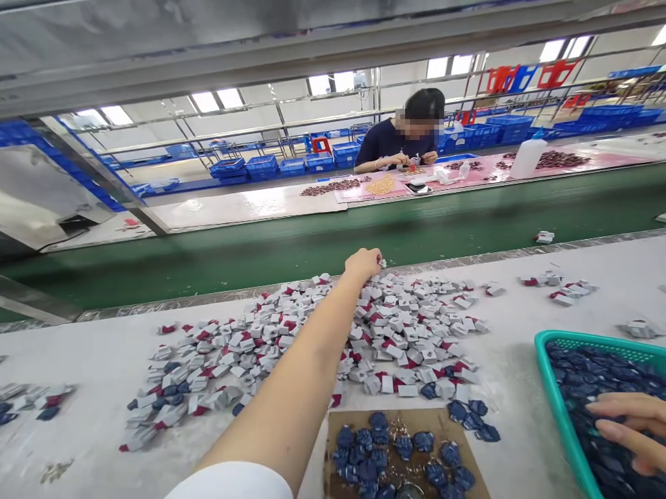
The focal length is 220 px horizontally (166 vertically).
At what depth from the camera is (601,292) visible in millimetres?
366

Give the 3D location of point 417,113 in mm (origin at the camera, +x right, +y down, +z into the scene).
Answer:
(340, -724, 879)

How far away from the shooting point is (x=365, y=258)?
411 millimetres

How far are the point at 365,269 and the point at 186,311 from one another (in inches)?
15.97

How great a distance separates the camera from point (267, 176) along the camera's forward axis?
3.728 metres

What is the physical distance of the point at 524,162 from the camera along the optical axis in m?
0.782

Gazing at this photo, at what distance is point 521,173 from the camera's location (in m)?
0.801

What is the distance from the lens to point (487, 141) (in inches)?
140.80

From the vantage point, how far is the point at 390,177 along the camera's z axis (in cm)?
103.2

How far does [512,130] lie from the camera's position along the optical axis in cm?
347.9

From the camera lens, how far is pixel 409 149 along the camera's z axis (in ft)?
3.751

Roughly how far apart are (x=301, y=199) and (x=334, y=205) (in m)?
0.184

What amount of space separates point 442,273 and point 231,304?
45.6cm

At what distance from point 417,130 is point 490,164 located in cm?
40.5

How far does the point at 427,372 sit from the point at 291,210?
74.3 centimetres

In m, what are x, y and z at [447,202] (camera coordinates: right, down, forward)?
(0.399, -0.217, 0.756)

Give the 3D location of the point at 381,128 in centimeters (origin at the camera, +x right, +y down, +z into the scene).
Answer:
(24.2, -79.9, 109.8)
